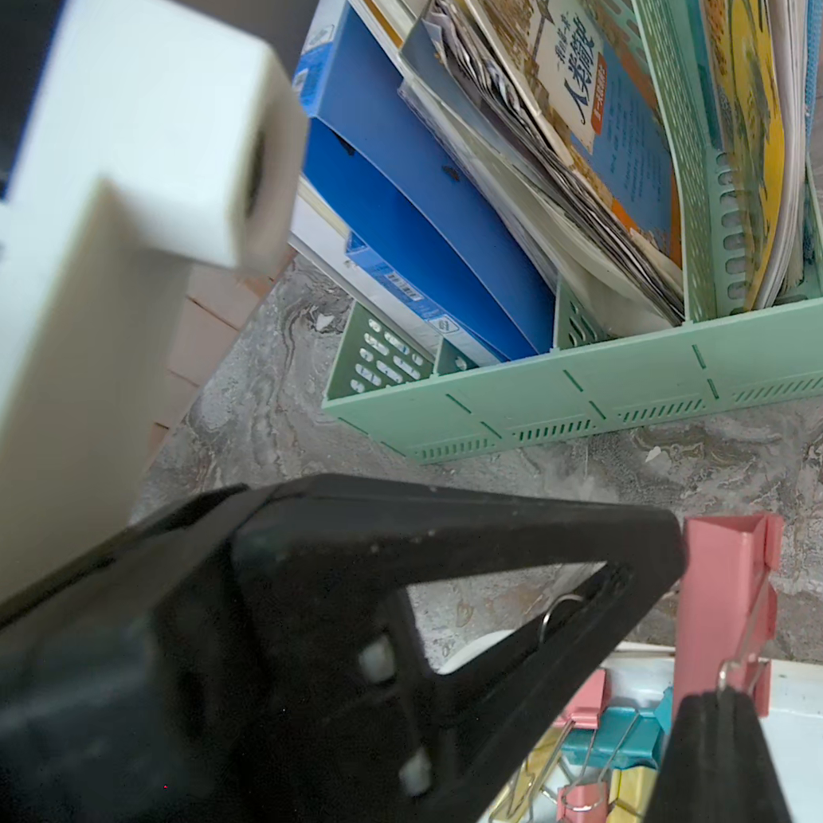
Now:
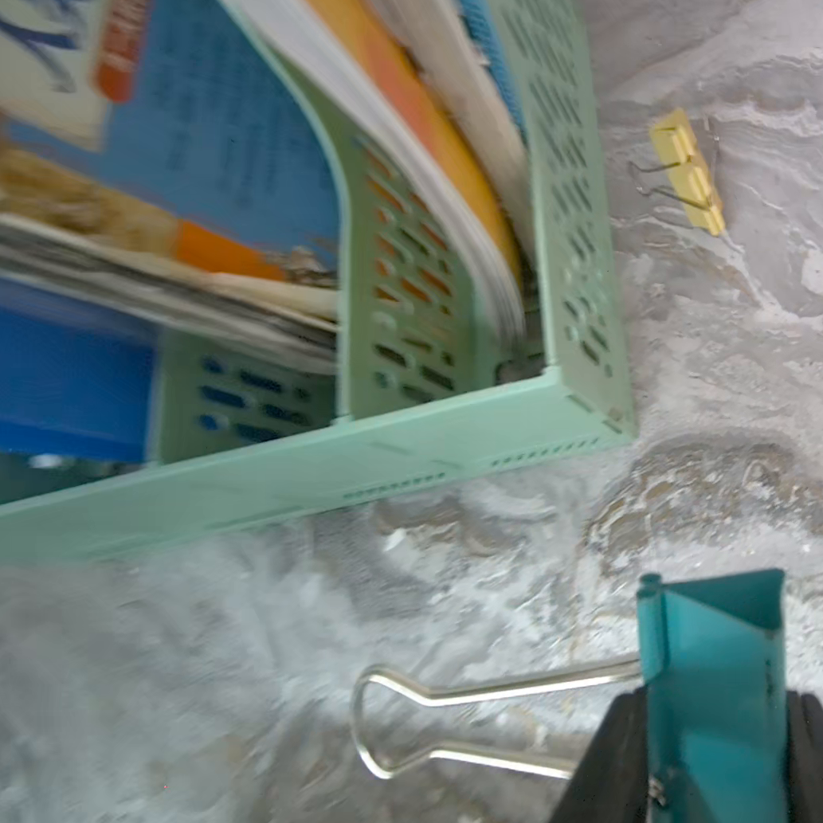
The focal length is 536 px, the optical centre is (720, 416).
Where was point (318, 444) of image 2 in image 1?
[666, 340]
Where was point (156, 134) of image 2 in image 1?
[608, 151]
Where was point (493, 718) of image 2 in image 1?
hidden
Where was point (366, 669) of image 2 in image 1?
hidden
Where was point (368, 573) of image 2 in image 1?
[632, 476]
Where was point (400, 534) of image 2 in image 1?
[657, 450]
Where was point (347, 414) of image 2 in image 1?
[690, 319]
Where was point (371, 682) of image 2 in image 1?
hidden
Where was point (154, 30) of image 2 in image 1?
[607, 100]
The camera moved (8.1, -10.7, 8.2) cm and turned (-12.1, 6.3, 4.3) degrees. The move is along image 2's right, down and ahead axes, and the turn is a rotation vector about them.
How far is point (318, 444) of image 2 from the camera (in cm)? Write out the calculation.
Same point in image 1: (666, 340)
Lens distortion: small
Corrected for the turn = (666, 340) rotated by (12.1, -6.3, -4.3) degrees = (590, 224)
Parallax in x = 590 - 318 = 272 px
Pixels from centre = 590 - 720 = -130 px
Depth = (focal length * move right - pixels from centre * move ahead) / parallax = (536 * 8.1 - (-130) * 8.2) / 272 = (4341.6 - (-1066)) / 272 = 5407.6 / 272 = 19.9 cm
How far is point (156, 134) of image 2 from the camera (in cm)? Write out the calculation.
Same point in image 1: (608, 151)
Lens distortion: small, but non-square pixels can throw off triangulation
Depth: about 17.8 cm
